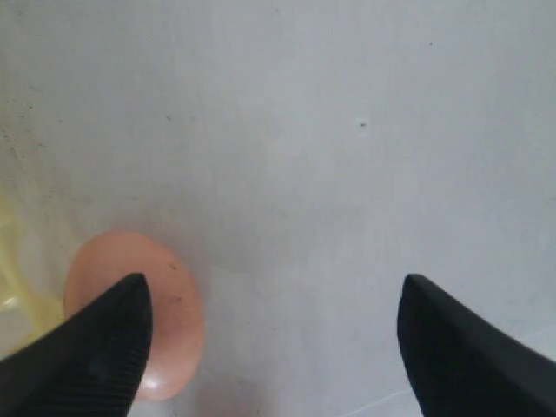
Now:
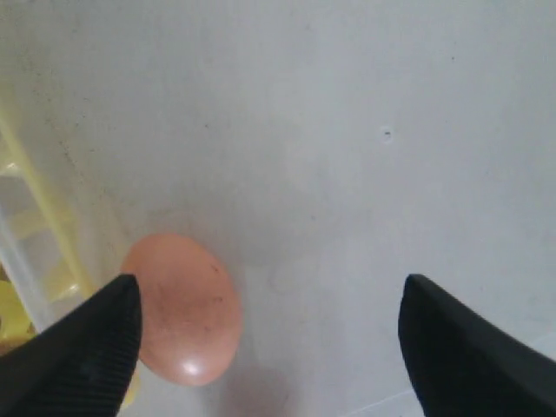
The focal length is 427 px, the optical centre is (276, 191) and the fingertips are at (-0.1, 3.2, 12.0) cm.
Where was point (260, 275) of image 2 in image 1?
[232, 279]
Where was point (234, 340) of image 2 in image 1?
[197, 347]
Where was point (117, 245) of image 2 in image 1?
[68, 246]
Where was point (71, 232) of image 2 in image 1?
[13, 235]
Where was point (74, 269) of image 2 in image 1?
[12, 278]
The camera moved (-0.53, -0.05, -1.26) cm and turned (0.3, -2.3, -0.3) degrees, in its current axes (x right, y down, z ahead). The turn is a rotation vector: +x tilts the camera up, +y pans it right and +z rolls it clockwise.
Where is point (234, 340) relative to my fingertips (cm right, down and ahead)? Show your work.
Same point in image 1: (197, 347)
Lens distortion: small
Corrected for the turn = (197, 347) rotated by (-0.3, 2.3, 0.3) degrees = (214, 348)
Disparity in x = 214 - 234 = -20 px
Pixels from centre = 214 - 276 = -62 px
Depth = (focal length × move right - pixels from centre × move ahead) / disparity = (427 × (-0.53) - (-62) × (-1.26)) / (-20) = (-226.31 - 78.12) / (-20) = -304.43 / (-20) = 15.2 cm
Right of the camera = (x - centre x) × depth / focal length = (234 - 276) × 15.2 / 427 = -1.5 cm
Down from the camera = (y - centre y) × depth / focal length = (340 - 191) × 15.2 / 427 = 5.3 cm
From the fingertips = (right, down, depth) - fingertips = (-1.5, 5.3, 15.2) - (-0.1, 3.2, 12.0) = (-1.4, 2.1, 3.2) cm
Between the fingers? no
